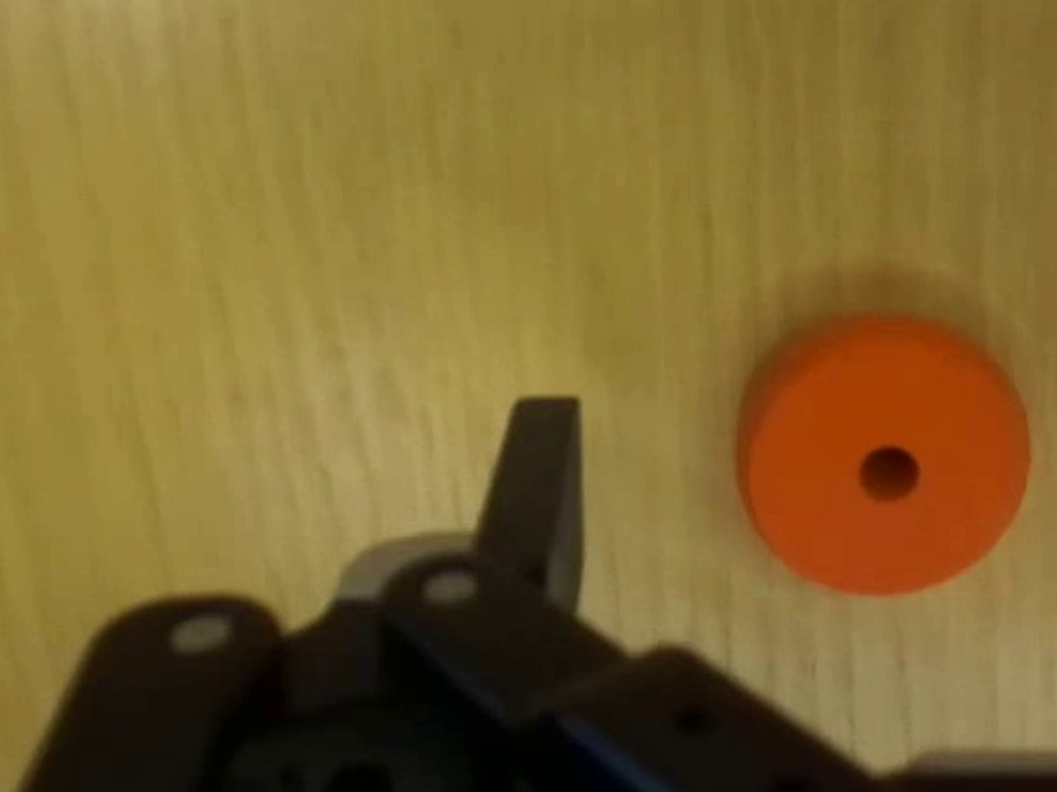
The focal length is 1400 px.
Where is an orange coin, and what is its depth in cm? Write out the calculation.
Position in the image: (884, 421)
Edge pixels: (737, 454), (1029, 454)
Apparent span = 1029 - 737 = 292 px
Physical span ≈ 3.6 cm
Distance from the camera = focal length * physical span / apparent span = 1400 * 3.6 / 292 = 17.3 cm
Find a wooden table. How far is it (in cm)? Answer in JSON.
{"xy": [233, 39], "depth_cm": 16.9}
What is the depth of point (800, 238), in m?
0.18
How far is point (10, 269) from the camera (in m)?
0.18
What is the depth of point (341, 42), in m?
0.17
